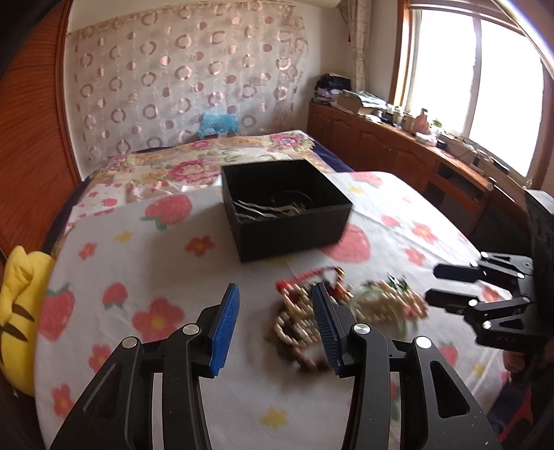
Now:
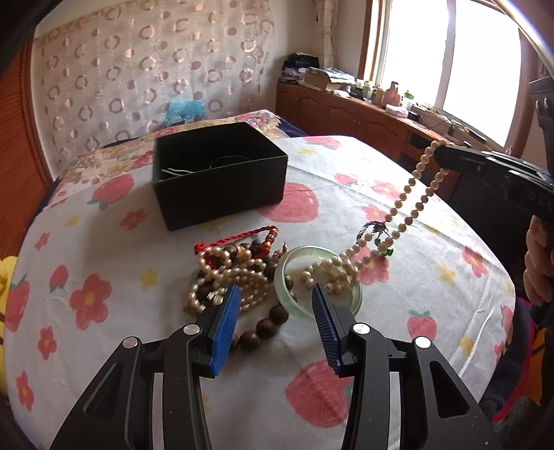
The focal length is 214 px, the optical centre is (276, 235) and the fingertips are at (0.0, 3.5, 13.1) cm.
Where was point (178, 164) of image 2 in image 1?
[244, 195]
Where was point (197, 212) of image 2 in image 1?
[271, 249]
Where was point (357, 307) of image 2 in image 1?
[403, 338]
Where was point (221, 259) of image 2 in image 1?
[299, 295]
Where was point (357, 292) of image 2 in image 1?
[402, 327]
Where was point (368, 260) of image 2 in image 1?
[414, 301]
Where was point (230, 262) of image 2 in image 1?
[308, 300]
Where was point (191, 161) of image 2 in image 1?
[253, 191]
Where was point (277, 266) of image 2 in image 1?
[346, 305]
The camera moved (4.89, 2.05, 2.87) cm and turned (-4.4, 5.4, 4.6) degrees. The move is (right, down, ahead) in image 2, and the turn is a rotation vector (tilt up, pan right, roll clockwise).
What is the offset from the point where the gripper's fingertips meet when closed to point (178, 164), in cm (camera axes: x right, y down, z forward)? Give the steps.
Match in image 1: (244, 195)
Lens distortion: too large to triangulate
Depth by eye ≈ 25.7 cm
Right of the camera ≈ -13.3 cm
Down from the camera ≈ -9.6 cm
From the fingertips = (right, down, depth) − fingertips = (-13.3, -9.6, 25.7) − (0.0, 3.5, 13.1) = (-13.3, -13.1, 12.6) cm
Between the fingers? no
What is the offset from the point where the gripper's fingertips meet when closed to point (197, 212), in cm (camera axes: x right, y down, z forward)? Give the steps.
Match in image 1: (271, 249)
Lens distortion: too large to triangulate
Depth by eye ≈ 19.0 cm
Right of the camera ≈ -7.5 cm
Down from the camera ≈ -2.2 cm
From the fingertips = (right, down, depth) − fingertips = (-7.5, -2.2, 19.0) − (0.0, 3.5, 13.1) = (-7.5, -5.7, 5.9) cm
Between the fingers? no
